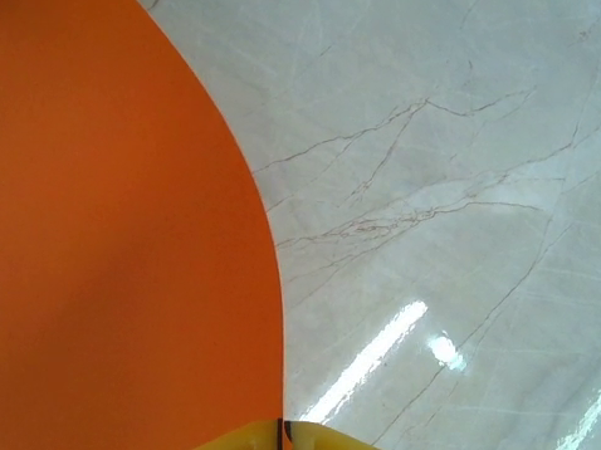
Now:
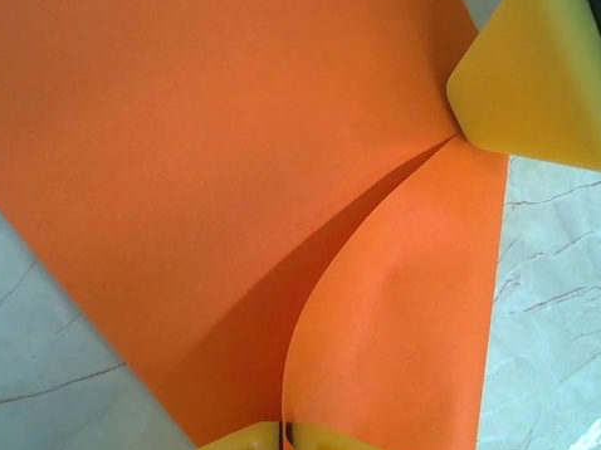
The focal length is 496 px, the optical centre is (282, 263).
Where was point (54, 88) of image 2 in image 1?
out of view
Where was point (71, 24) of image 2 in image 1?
out of view
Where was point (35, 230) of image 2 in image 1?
out of view
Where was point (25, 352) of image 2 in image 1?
out of view
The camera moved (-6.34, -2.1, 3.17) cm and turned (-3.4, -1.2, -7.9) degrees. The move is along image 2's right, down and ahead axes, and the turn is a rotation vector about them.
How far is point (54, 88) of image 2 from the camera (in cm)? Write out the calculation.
Match in image 1: out of view, so can't triangulate
Estimated depth ≈ 8.1 cm
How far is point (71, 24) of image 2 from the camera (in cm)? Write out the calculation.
Match in image 1: out of view, so can't triangulate
Estimated depth ≈ 8.2 cm
